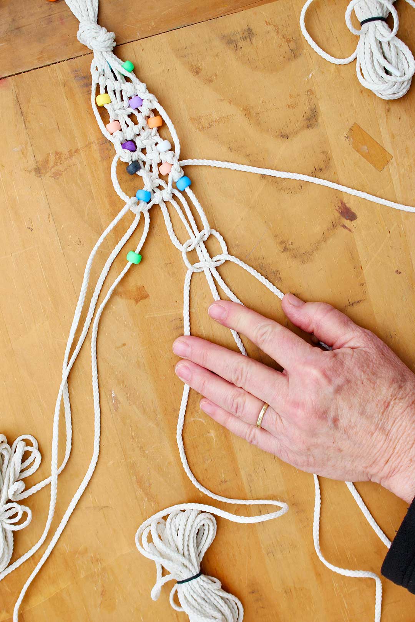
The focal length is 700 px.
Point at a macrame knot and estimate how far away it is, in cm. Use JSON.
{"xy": [204, 252], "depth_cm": 49.0}
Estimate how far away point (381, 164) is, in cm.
50.1
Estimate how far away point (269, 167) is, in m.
0.498
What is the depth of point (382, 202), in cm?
49.6
